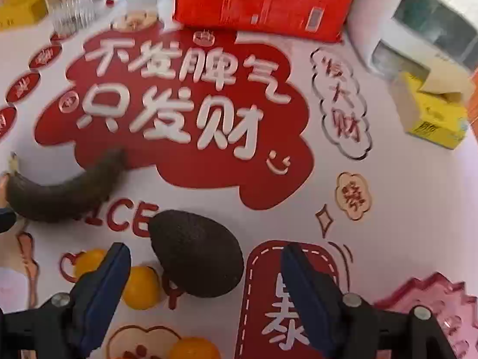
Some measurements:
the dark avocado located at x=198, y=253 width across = 5.8 cm
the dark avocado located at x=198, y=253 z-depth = 17.5 cm
